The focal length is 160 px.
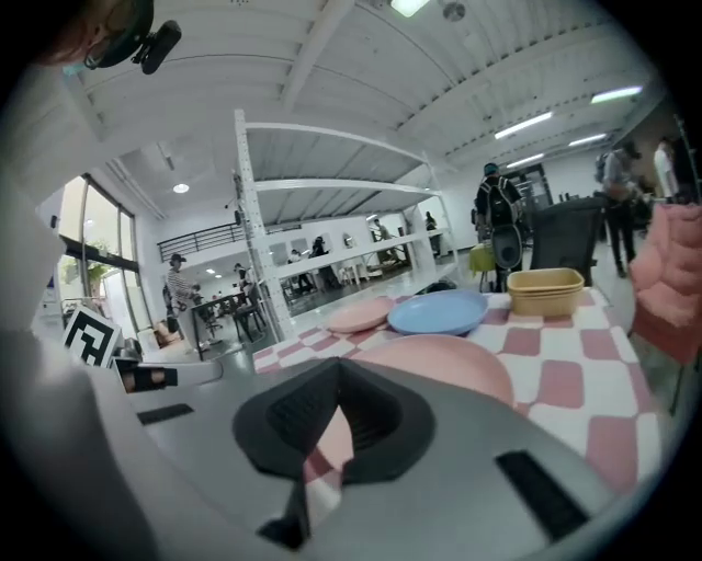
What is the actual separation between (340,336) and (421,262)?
6.741 feet

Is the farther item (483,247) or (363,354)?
(483,247)

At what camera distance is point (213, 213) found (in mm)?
4366

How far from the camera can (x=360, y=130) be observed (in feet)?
5.899

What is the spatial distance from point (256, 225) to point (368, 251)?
0.614m

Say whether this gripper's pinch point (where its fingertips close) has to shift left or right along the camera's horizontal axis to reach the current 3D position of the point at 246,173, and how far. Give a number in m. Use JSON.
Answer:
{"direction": "left", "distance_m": 0.433}

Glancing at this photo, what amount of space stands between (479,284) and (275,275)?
2.797 meters

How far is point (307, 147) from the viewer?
3.253 feet

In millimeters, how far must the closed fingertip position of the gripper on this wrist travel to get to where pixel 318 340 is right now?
414

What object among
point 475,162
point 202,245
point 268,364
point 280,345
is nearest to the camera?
point 268,364

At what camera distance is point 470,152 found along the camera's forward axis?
277.2 centimetres

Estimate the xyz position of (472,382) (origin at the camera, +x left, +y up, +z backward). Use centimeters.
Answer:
(-17.1, -13.5, -16.3)

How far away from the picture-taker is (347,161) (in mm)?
1316

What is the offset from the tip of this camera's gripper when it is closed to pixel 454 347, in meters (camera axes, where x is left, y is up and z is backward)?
(-0.188, -0.056, -0.118)

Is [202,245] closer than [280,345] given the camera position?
No

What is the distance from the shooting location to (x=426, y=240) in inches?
83.39

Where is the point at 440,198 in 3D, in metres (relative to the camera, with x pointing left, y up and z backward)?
(-1.129, 0.931, -1.620)

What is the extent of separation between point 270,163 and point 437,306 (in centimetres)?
138.7

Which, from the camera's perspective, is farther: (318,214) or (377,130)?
(377,130)

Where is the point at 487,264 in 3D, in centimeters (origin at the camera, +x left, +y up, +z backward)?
(-195.8, 20.8, -179.7)

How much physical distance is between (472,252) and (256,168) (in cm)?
269.2

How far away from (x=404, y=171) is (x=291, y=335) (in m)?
2.130

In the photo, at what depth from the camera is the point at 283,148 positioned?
3.029 feet

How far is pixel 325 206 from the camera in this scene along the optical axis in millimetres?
1250

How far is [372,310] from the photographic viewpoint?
60.4 cm

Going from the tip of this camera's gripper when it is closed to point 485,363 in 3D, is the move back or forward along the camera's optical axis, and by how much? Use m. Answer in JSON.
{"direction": "forward", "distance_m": 0.059}

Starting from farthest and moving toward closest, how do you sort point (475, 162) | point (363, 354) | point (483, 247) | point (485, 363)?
1. point (475, 162)
2. point (483, 247)
3. point (363, 354)
4. point (485, 363)
